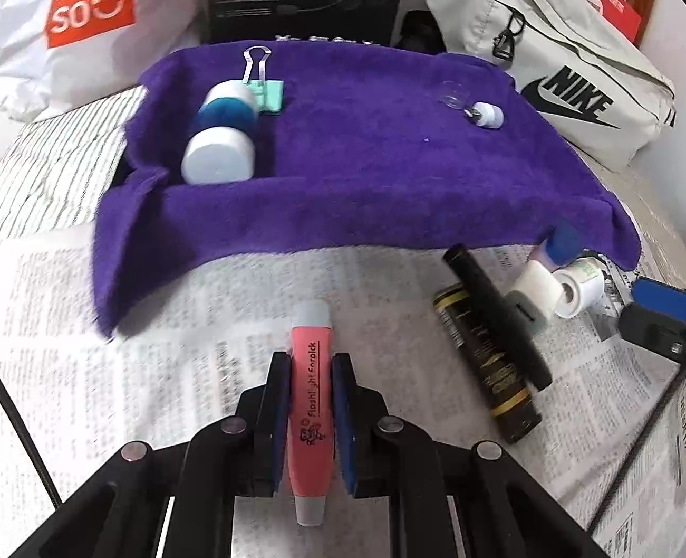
Query: The spot at (440, 102) and the spot at (440, 67): distance in cm?
Result: 5 cm
Query: The spot at (440, 67) or the spot at (216, 227), farther from camera?
Result: the spot at (440, 67)
Query: how far the spot at (216, 227) from the spot at (365, 309)
Use cm.
Result: 7 cm
Query: How much more distant from the viewpoint is the spot at (510, 266) than the spot at (365, 309) in cm?
Result: 3 cm
Query: Taking the spot at (370, 256) as the reference, how far behind it is the spot at (440, 102) in depth in cm?
Result: 11 cm
Query: How far from the camera would you say the spot at (299, 64) is in cm?
Result: 24 cm
